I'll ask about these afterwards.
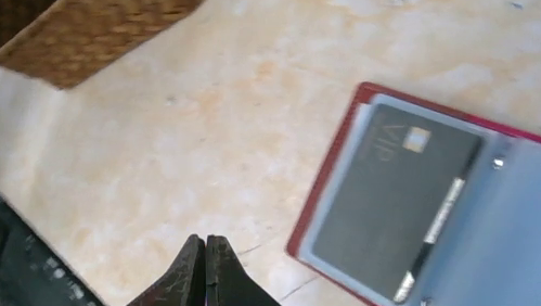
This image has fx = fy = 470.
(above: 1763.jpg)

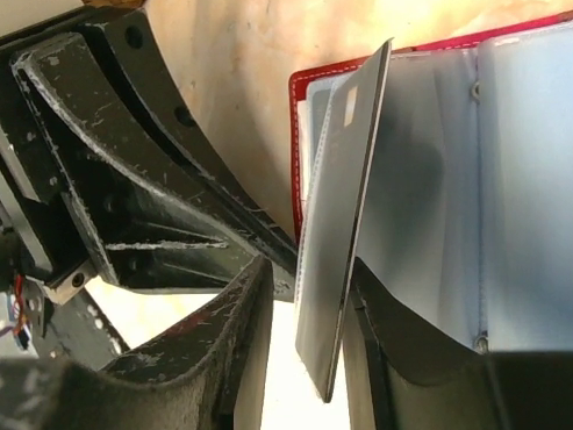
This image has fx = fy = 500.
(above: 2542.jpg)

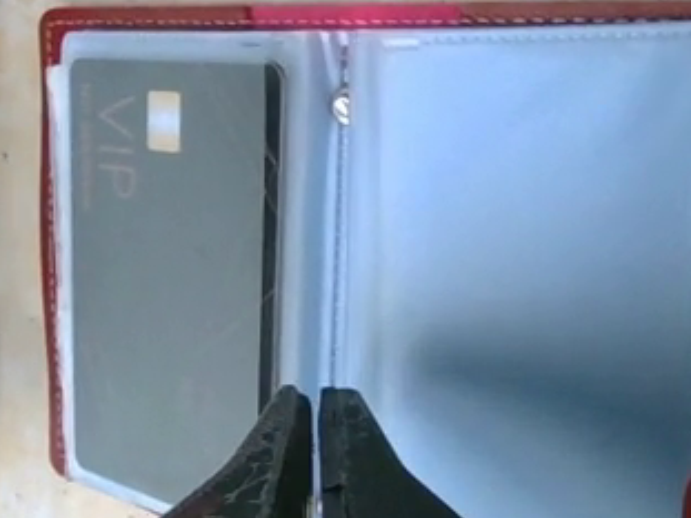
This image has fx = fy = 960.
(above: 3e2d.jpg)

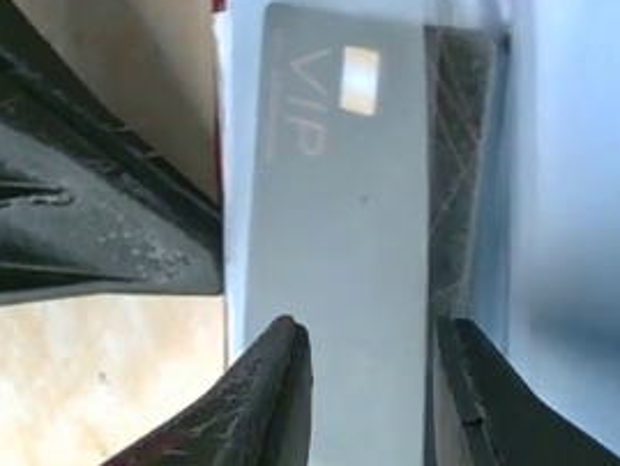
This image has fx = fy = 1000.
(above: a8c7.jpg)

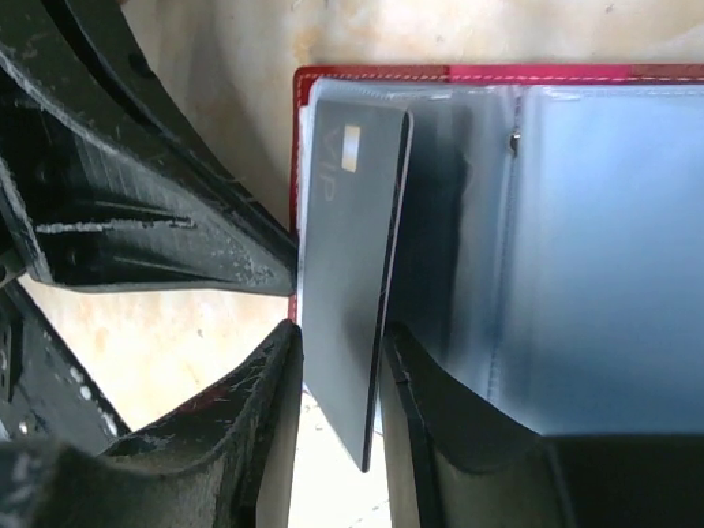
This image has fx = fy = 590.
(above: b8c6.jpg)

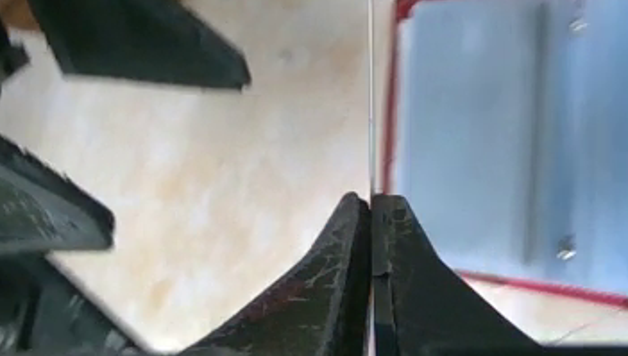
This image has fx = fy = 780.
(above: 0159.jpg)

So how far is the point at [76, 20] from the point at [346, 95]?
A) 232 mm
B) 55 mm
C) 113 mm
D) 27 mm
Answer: C) 113 mm
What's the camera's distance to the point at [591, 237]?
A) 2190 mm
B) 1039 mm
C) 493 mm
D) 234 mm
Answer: D) 234 mm
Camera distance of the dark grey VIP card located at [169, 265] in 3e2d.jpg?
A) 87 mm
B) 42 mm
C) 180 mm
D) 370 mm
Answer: C) 180 mm
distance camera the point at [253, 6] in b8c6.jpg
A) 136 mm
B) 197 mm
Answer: B) 197 mm
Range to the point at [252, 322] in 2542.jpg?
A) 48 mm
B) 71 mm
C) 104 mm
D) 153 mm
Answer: C) 104 mm
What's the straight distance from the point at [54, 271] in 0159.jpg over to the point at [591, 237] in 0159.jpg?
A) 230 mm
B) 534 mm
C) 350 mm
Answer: C) 350 mm
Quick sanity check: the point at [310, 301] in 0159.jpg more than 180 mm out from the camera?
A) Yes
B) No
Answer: B) No
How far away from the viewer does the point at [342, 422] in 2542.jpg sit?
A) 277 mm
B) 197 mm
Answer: B) 197 mm
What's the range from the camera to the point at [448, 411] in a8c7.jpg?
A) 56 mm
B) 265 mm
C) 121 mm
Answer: C) 121 mm
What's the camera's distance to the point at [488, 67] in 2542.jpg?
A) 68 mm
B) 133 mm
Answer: B) 133 mm
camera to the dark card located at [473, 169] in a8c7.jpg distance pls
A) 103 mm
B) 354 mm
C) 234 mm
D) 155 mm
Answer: D) 155 mm
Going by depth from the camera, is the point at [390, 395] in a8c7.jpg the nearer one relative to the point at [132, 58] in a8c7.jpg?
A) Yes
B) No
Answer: A) Yes
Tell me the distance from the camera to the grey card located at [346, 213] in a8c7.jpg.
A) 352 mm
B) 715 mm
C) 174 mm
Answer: C) 174 mm
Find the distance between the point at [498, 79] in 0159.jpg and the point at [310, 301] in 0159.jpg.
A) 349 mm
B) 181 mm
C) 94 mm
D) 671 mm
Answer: B) 181 mm
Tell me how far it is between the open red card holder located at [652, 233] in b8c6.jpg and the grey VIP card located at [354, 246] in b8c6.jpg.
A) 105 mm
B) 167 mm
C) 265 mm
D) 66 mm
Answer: D) 66 mm
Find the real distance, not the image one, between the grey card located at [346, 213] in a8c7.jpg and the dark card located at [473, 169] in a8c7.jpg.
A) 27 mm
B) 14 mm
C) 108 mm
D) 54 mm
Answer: A) 27 mm
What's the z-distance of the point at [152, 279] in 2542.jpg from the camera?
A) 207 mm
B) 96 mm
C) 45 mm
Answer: A) 207 mm
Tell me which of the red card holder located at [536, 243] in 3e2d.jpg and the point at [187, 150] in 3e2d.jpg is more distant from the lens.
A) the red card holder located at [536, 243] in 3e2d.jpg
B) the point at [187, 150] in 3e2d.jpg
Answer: B) the point at [187, 150] in 3e2d.jpg
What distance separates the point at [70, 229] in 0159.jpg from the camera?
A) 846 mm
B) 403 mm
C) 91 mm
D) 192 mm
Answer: D) 192 mm
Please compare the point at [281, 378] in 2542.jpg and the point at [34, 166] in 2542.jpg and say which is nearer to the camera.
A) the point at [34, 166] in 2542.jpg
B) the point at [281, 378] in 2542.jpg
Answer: A) the point at [34, 166] in 2542.jpg
